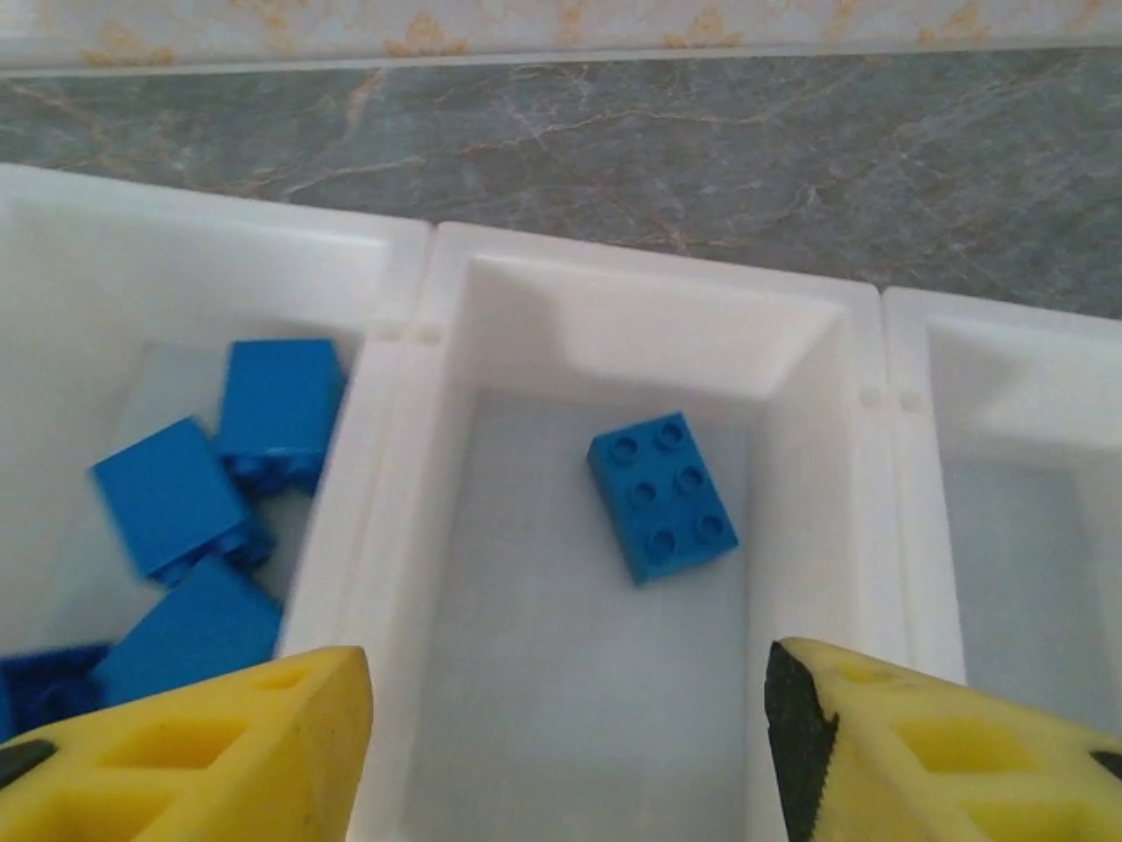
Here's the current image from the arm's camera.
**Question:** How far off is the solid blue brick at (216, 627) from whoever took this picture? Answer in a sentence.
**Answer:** The solid blue brick at (216, 627) sits about 18.2 centimeters away.

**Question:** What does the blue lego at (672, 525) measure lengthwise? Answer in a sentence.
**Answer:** That's around 4.7 centimeters.

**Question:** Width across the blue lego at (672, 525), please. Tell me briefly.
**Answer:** About 3.3 centimeters across.

